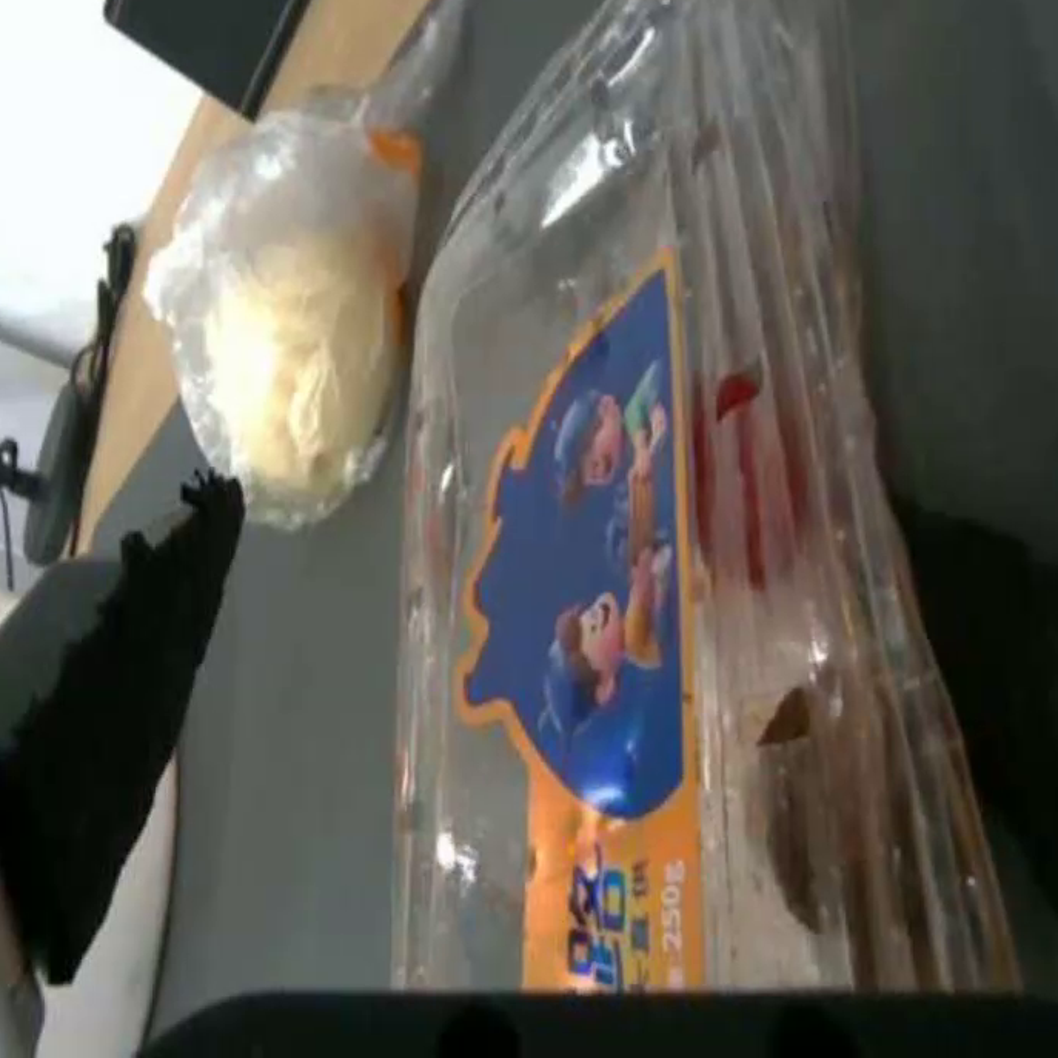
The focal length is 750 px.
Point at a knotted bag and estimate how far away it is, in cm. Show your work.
Location: (281, 367)
Endpoints: (182, 206), (413, 251)
Apparent size = √((413 − 182)² + (251 − 206)²) = 235 px
Physical size ≈ 8.2 cm
Distance from the camera = focal length × physical size / apparent size = 750 × 8.2 / 235 = 26.2 cm
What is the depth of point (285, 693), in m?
0.281
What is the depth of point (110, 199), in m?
0.759
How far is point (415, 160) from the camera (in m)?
0.257
